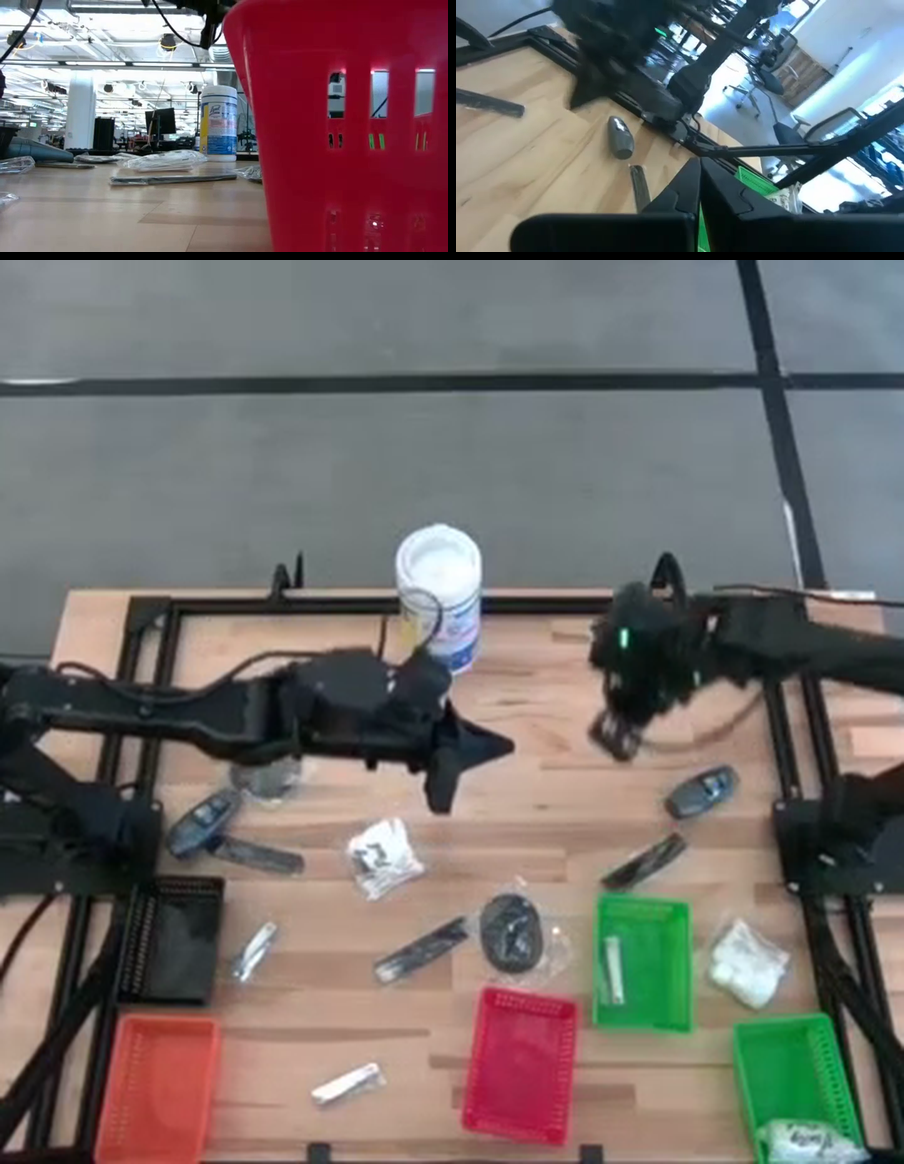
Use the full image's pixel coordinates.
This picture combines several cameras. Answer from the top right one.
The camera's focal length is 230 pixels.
**What's the z-distance of the tube at (x=620, y=136) from the camera?**
I'd estimate 0.44 m.

**Which one is more distant from the lens: the spot at (x=832, y=57) or the spot at (x=680, y=90)?**
It would be the spot at (x=832, y=57).

**In three-dimensional space, how far apart are the tube at (x=620, y=136) and the spot at (x=832, y=57)?**
approx 4.98 m

**the depth at the spot at (x=805, y=106)?**
I'd say 4.38 m.

**Does the spot at (x=755, y=75) fall at a range of less than 5 m from the camera? Reply YES or NO.**
YES

**How much distance separates the camera from the spot at (x=625, y=148)?**
Estimated at 0.42 m.

